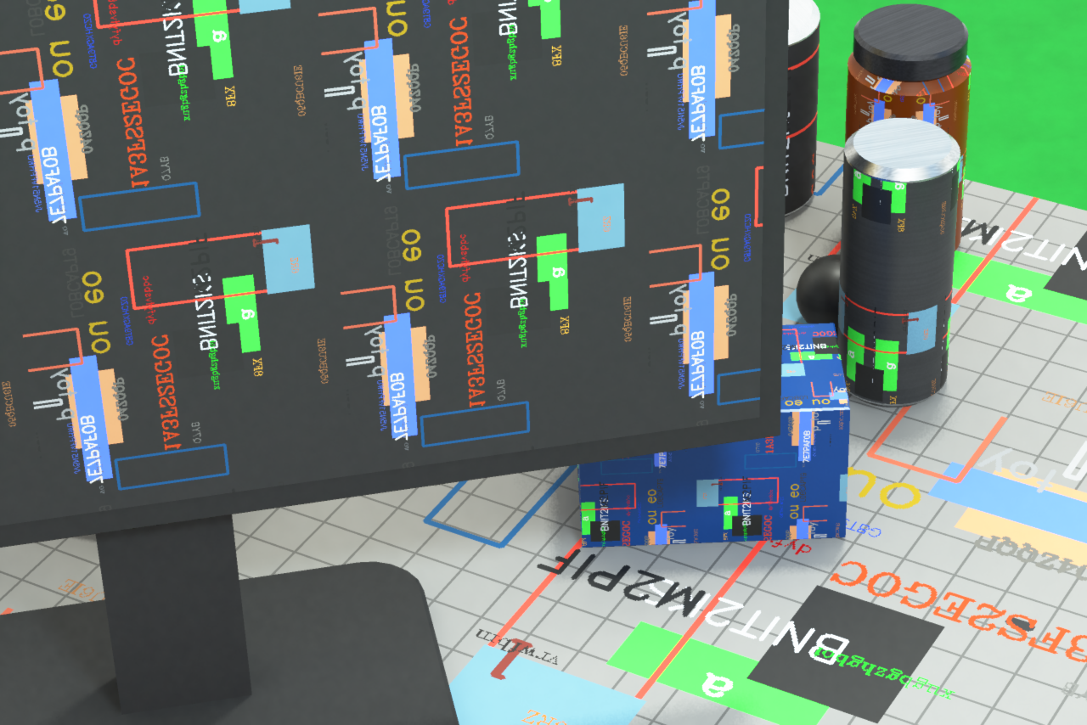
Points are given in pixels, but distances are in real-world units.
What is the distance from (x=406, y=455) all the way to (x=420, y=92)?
16.6cm

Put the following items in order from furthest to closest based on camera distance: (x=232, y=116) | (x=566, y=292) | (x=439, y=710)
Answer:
(x=439, y=710)
(x=566, y=292)
(x=232, y=116)

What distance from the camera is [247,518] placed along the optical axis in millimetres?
1402

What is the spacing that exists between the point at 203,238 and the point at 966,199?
0.582 meters

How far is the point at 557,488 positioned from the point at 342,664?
0.529 feet

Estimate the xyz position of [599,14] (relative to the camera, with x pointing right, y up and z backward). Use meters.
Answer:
(0.020, 0.128, -1.121)

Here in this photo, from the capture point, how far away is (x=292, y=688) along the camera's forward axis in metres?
1.290

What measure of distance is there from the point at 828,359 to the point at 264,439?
0.291m

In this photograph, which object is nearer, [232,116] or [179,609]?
[232,116]

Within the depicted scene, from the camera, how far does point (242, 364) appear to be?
1.178 meters

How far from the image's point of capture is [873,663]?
1.308m

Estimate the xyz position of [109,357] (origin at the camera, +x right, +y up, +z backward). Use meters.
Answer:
(-0.166, 0.002, -1.165)

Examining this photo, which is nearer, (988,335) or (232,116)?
(232,116)

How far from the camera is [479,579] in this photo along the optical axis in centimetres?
136.1

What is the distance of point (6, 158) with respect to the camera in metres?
1.107

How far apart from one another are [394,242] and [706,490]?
0.259m

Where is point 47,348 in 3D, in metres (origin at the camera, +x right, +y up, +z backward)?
(-0.188, 0.005, -1.157)

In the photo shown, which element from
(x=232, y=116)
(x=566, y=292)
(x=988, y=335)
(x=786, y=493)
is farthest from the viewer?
(x=988, y=335)

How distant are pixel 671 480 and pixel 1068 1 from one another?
1.945 m

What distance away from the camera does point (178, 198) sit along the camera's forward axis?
3.709 ft

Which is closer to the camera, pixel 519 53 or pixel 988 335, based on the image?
pixel 519 53

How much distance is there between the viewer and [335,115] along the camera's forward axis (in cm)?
112.4

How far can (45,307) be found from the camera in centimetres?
114.6
